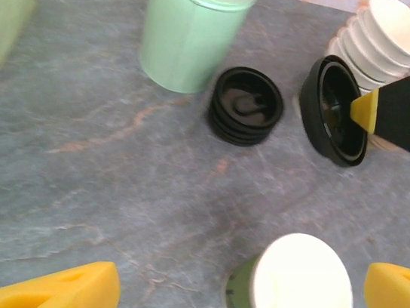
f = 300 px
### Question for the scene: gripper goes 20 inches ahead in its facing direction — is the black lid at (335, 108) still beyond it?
No.

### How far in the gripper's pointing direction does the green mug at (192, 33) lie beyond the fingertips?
10.2 inches.

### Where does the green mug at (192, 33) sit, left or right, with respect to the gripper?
Left.

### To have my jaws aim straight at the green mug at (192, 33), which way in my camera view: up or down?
Up.

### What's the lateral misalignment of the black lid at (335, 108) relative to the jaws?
Right by 3.3 inches.

